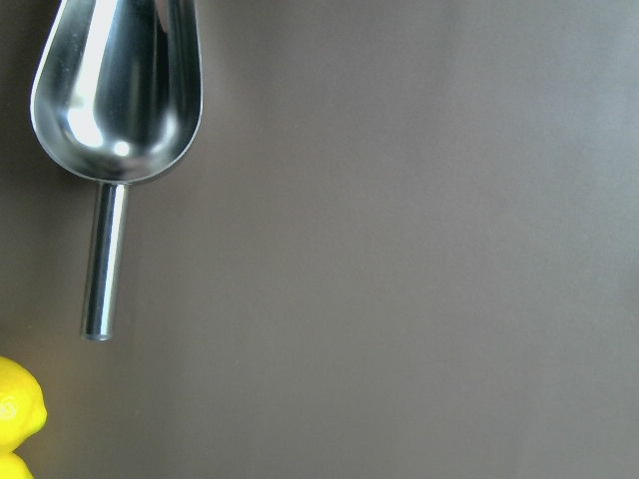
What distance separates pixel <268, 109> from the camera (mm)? 320 mm
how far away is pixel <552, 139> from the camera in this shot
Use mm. 343 mm
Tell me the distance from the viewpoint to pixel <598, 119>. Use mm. 344 mm
